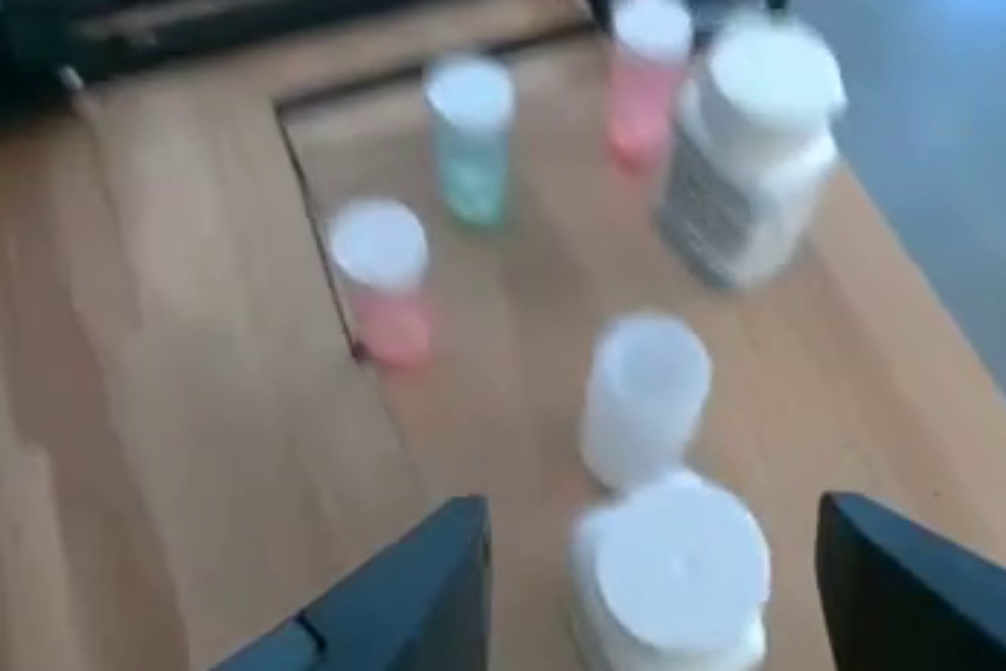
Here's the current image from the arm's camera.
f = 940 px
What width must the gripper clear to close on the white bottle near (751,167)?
5.0 centimetres.
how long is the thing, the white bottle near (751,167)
8.9 centimetres.
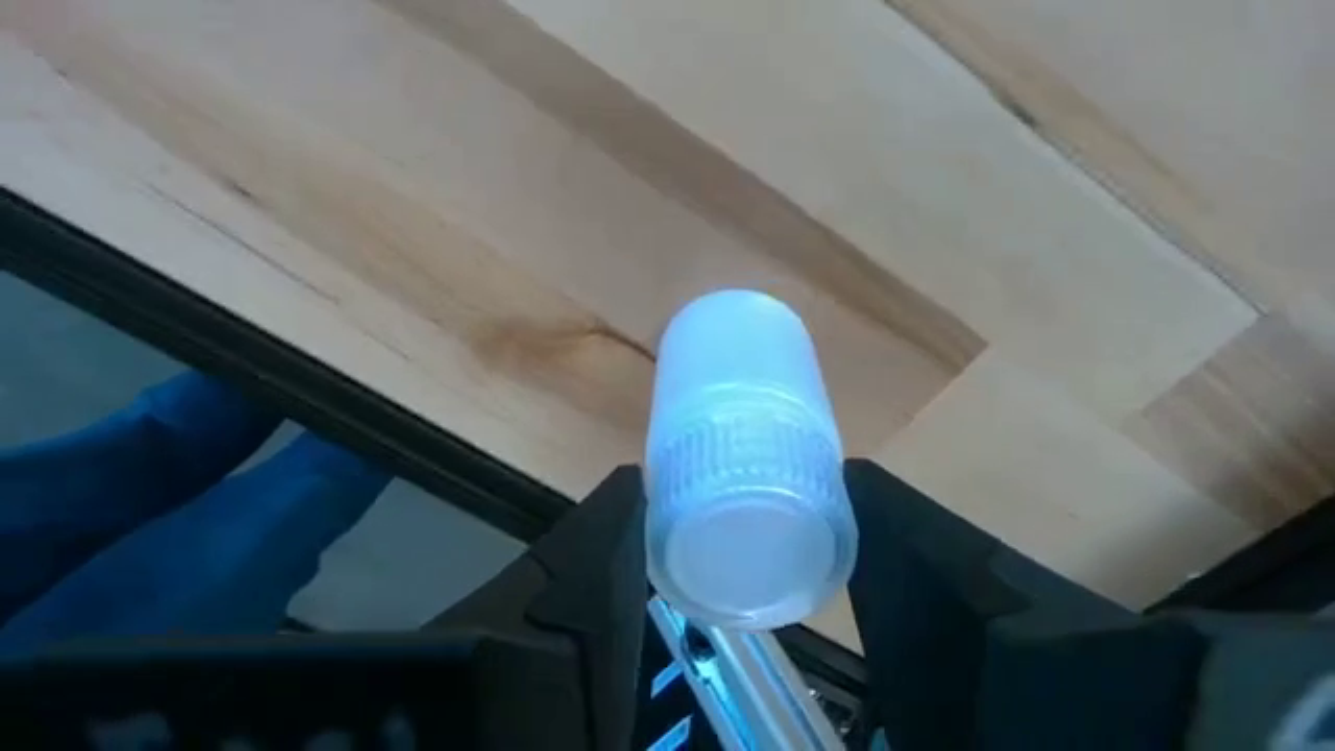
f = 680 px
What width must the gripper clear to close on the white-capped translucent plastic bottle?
2.8 centimetres.
